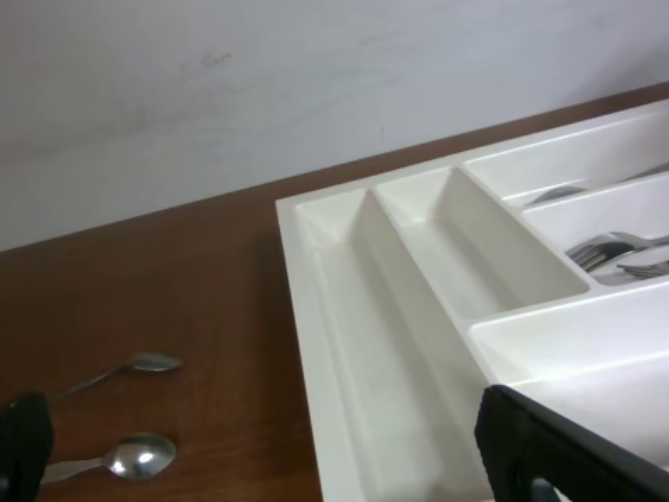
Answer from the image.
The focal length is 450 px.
the spoon near x=137, y=459 target offset from the fingertips: 8.2 cm to the left, 17.0 cm down, 12.6 cm forward
